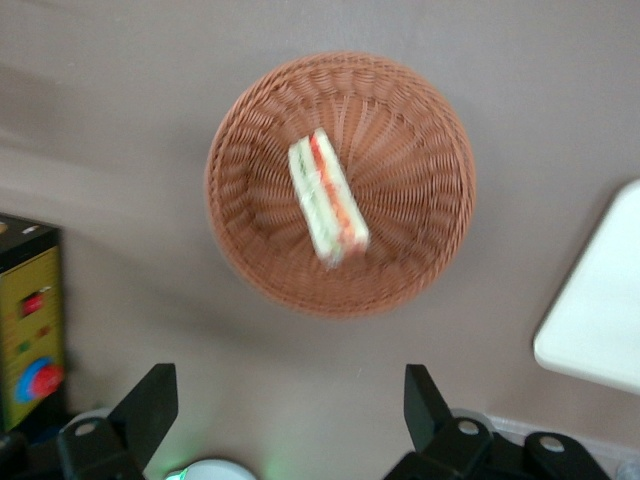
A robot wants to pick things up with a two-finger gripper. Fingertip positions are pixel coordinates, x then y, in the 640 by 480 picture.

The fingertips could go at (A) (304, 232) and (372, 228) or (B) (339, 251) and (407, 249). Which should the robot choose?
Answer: A

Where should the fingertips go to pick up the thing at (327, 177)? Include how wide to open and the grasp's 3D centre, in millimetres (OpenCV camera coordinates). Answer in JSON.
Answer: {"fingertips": [[303, 242], [369, 205]], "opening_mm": 74, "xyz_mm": [13, -20, 377]}

